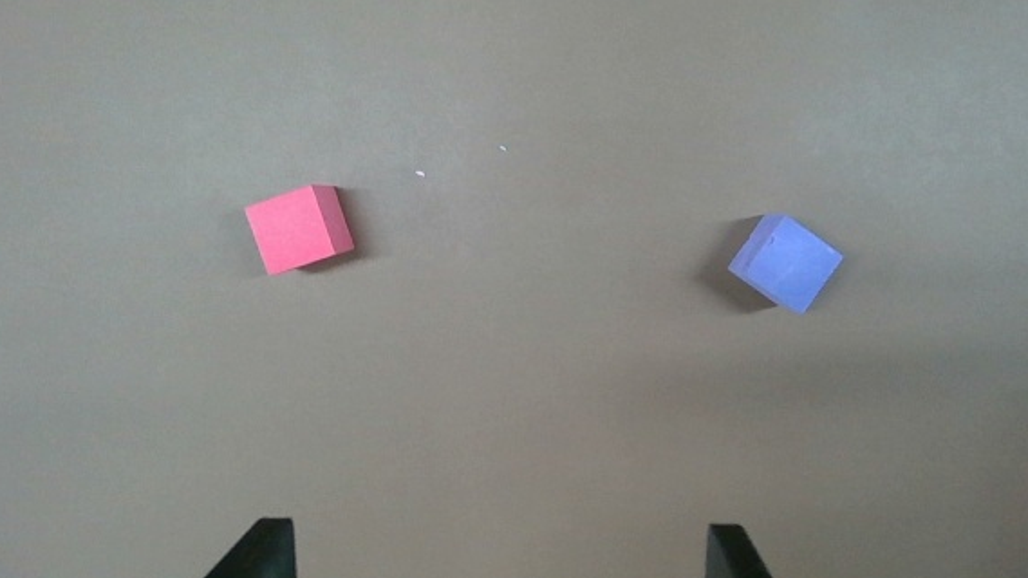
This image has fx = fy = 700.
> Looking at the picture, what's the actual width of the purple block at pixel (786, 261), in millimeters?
72 mm wide.
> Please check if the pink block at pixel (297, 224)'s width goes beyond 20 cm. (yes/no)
No
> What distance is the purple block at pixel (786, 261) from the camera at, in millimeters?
I'd estimate 569 mm.
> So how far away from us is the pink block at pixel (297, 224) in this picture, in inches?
About 22.7 in from the camera.
